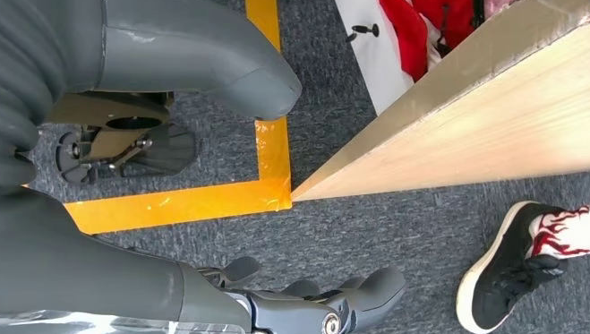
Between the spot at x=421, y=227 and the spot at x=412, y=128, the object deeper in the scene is the spot at x=421, y=227.
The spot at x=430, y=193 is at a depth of eighty-seven centimetres.
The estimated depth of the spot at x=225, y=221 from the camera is eighty-two centimetres.
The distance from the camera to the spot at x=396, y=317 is eighty-two centimetres.
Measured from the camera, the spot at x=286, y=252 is eighty-two centimetres away.
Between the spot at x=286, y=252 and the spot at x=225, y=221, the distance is fifteen centimetres.
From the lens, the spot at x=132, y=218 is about eighty centimetres away.
